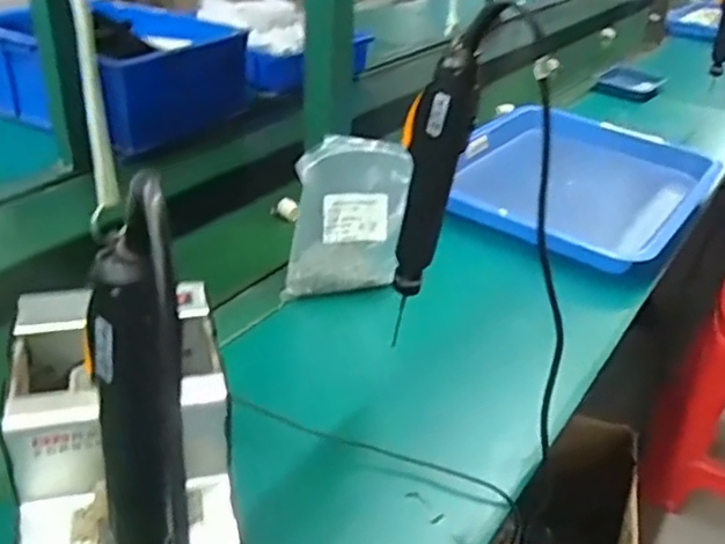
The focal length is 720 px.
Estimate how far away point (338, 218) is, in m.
0.764
